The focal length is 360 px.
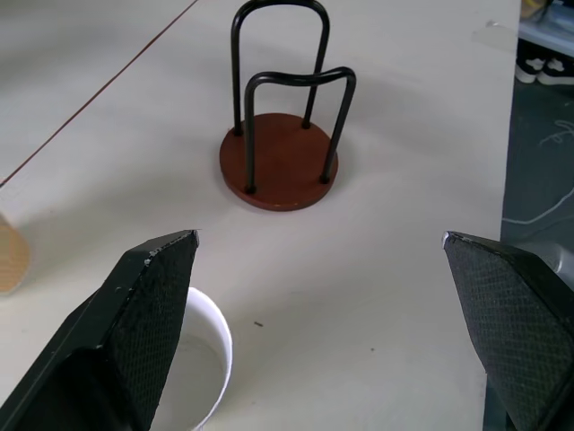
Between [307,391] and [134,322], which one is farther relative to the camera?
[307,391]

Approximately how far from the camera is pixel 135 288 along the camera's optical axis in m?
0.07

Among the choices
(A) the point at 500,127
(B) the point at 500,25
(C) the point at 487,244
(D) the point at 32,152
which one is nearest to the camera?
(C) the point at 487,244

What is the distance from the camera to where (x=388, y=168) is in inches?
12.90

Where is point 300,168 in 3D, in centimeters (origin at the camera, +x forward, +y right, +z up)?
(30.4, 1.1, 4.1)

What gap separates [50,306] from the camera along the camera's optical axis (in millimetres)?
242

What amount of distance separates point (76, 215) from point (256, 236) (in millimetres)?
141

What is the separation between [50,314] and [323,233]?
205 millimetres

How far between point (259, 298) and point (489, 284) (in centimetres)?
19.6

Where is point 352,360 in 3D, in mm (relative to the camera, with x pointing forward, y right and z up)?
(246, 46, -101)

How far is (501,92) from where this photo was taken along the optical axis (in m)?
0.41

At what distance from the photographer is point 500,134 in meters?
0.37

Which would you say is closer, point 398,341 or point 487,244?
point 487,244

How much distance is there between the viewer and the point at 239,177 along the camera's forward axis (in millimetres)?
291

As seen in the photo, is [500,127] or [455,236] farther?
[500,127]

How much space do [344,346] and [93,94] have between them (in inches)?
12.54

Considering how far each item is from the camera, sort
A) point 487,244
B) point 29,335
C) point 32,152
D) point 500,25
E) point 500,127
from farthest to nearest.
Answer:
1. point 500,25
2. point 500,127
3. point 32,152
4. point 29,335
5. point 487,244

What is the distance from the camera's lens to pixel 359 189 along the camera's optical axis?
314 millimetres

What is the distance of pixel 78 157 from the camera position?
301mm

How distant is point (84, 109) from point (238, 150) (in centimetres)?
15.3

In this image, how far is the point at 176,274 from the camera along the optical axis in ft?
0.28

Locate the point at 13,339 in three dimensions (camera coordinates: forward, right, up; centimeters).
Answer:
(23.0, -17.9, -8.1)

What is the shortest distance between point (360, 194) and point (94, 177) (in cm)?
22.5
